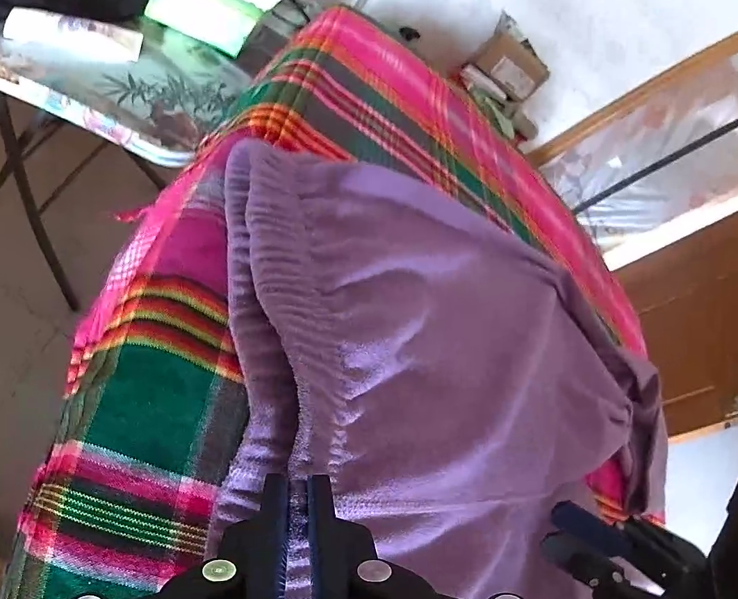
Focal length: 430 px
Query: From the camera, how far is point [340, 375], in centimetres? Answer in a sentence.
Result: The camera sees point [340, 375] at a depth of 15.7 centimeters.
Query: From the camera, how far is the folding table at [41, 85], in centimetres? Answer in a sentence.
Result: The camera sees the folding table at [41, 85] at a depth of 25.9 centimeters.
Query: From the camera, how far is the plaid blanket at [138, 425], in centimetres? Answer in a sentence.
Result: The camera sees the plaid blanket at [138, 425] at a depth of 11.4 centimeters.
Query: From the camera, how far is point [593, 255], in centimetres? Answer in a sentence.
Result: The camera sees point [593, 255] at a depth of 61.2 centimeters.
